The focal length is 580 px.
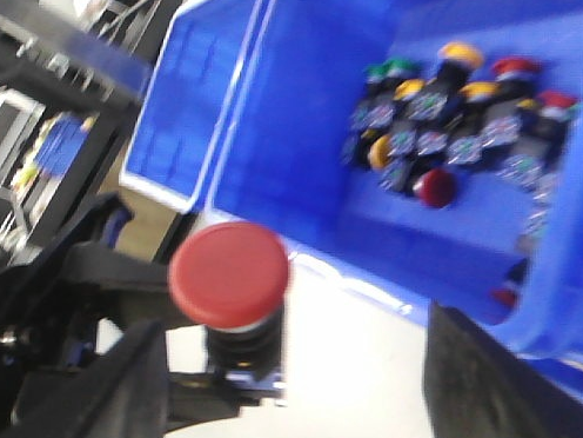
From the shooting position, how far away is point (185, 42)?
1.04 m

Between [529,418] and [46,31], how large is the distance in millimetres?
1060

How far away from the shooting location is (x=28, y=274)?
0.784ft

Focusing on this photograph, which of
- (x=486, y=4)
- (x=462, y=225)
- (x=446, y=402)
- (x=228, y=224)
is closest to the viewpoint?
(x=446, y=402)

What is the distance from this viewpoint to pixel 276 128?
25.06 inches

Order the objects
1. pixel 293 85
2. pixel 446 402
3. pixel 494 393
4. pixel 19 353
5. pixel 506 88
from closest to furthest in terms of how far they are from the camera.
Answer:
pixel 494 393 < pixel 446 402 < pixel 19 353 < pixel 506 88 < pixel 293 85

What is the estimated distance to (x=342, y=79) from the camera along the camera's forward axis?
665 millimetres

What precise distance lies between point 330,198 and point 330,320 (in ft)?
0.47

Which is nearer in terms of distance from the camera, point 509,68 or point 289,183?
point 509,68

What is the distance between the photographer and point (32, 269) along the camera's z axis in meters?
0.24

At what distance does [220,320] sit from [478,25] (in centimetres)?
50.3

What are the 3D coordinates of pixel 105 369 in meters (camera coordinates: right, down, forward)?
(-0.029, 0.024, 0.093)

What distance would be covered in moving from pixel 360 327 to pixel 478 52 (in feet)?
1.01

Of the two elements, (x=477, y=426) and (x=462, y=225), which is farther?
(x=462, y=225)

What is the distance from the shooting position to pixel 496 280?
1.558ft

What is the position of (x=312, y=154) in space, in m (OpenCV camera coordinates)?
(0.024, -0.073, 0.660)

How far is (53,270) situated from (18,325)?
0.03 metres

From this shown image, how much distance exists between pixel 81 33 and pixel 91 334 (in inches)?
34.33

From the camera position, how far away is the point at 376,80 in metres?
0.65

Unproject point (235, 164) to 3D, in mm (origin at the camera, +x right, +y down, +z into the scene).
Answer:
(-60, -59, 620)

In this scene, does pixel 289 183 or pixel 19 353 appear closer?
pixel 19 353

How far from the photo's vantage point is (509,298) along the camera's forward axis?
42.3 cm

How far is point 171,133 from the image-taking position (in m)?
1.05
